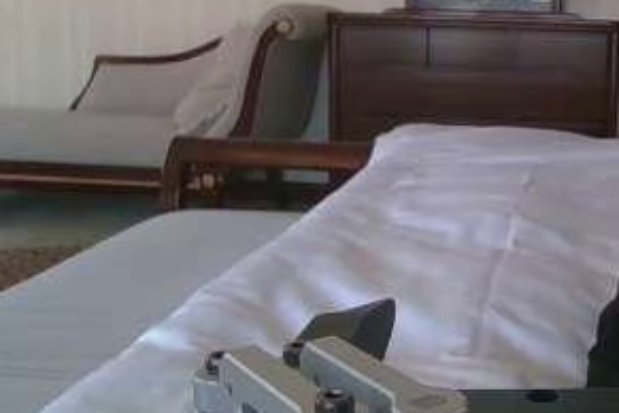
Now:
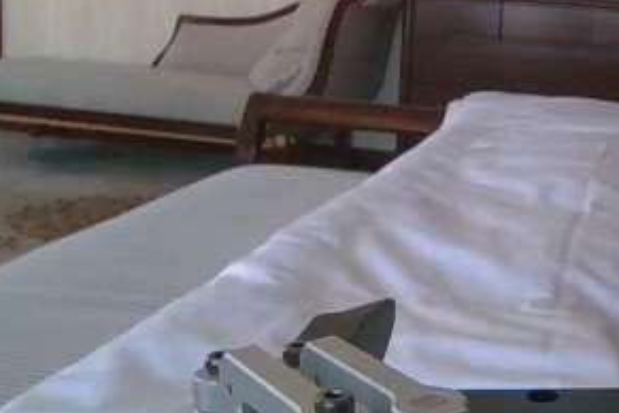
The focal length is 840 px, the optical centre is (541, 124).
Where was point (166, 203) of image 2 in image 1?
[88, 258]
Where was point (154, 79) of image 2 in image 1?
[72, 124]
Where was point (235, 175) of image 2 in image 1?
[161, 222]
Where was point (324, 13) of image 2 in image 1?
[248, 48]
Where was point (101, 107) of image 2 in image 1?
[16, 156]
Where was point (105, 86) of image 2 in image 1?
[20, 133]
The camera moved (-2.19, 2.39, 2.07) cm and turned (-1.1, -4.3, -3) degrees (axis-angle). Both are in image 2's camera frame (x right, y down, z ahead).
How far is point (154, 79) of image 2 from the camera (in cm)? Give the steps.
In image 1: (72, 124)
Lens distortion: small
Corrected for the turn = (72, 124) rotated by (1.1, 4.3, 3) degrees = (152, 86)
Shift in y = 86 - 79 = 7 px, too small to triangulate
Estimated depth ≈ 341.3 cm
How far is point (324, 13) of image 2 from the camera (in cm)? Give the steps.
In image 1: (248, 48)
Lens distortion: small
Corrected for the turn = (248, 48) rotated by (1.1, 4.3, 3) degrees = (321, 20)
Shift in y = 20 - 13 = 7 px, too small to triangulate
Estimated depth ≈ 309.5 cm
